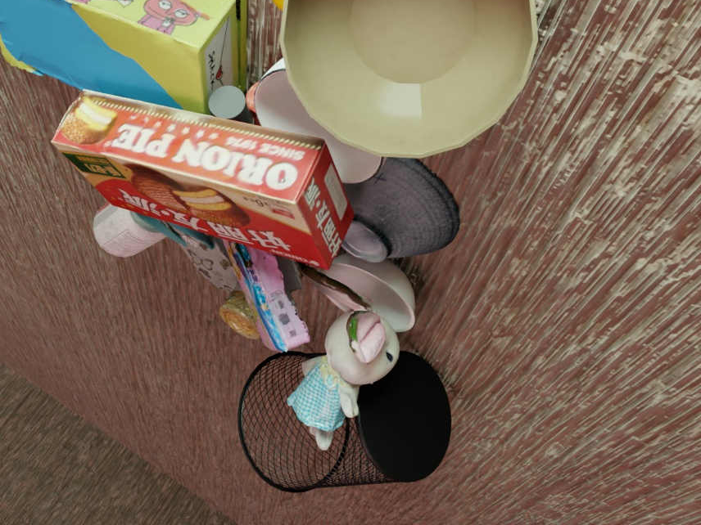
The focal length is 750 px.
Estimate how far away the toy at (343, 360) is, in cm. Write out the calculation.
Opposite edges: (341, 283), (321, 450)
Physical size ≈ 17.2 cm
Size in the image = √((341 − 321)² + (450 − 283)²) = 168 px
Distance from the camera = focal length × physical size ÷ size in the image = 750 × 17.2 ÷ 168 = 76.8 cm
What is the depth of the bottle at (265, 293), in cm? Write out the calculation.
Opposite edges: (251, 249), (290, 349)
Physical size ≈ 12.2 cm
Size in the image = √((290 − 251)² + (349 − 249)²) = 107 px
Distance from the camera = focal length × physical size ÷ size in the image = 750 × 12.2 ÷ 107 = 85.5 cm
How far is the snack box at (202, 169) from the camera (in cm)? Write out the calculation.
Opposite edges: (55, 131), (353, 218)
Physical size ≈ 26.0 cm
Size in the image = √((353 − 55)² + (218 − 131)²) = 310 px
Distance from the camera = focal length × physical size ÷ size in the image = 750 × 26.0 ÷ 310 = 62.9 cm
